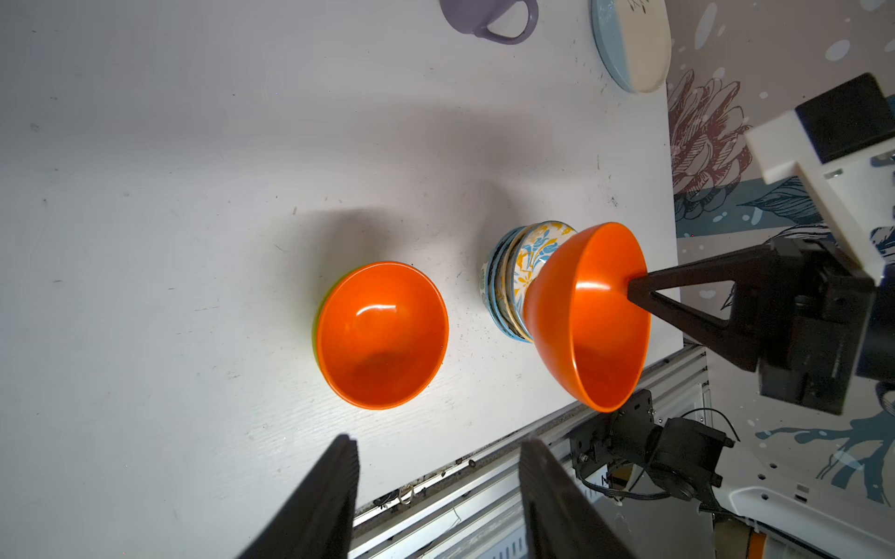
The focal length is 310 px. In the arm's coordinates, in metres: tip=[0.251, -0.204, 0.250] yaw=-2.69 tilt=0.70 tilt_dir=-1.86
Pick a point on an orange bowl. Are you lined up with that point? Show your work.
Orange bowl: pixel (380, 342)
Where the gripper would land if lowered straight down: (331, 344)
Offset right in the image ≈ 0.051 m
Offset up in the image ≈ -0.007 m
Image right, in the arm's axes = (cos(yaw), sin(yaw)) = (cos(-2.69), sin(-2.69)) = (-0.900, -0.436)
Image up, in the arm's axes = (-sin(yaw), cos(yaw)) = (0.436, -0.900)
Move = offset right × image right + offset up × image up = 0.051 × (-0.900, -0.436) + (-0.007) × (0.436, -0.900) = (-0.049, -0.016) m
Target = tip + move = (0.251, -0.204) + (-0.049, -0.016) = (0.202, -0.220) m
Length of the move = √((-0.049)² + (-0.016)²) = 0.052 m
Lined up (within 0.02 m)? 0.052 ≥ 0.02, so no
